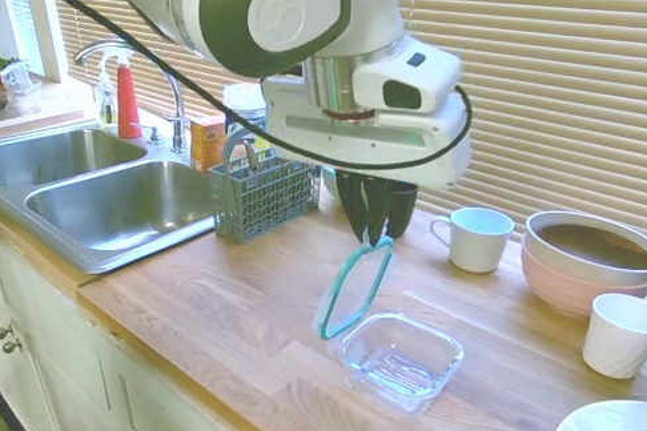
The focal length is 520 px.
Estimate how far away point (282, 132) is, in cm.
51.6
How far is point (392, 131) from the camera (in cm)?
44.8
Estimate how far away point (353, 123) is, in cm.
46.5
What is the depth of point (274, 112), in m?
0.505
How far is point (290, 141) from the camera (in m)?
0.518
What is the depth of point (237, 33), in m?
0.327
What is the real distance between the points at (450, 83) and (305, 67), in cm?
11.7
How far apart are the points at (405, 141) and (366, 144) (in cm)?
3.8
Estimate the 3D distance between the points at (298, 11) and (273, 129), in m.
0.191
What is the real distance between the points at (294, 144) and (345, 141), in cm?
6.0
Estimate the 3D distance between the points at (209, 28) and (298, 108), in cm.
16.9
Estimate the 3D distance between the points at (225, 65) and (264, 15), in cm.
4.3
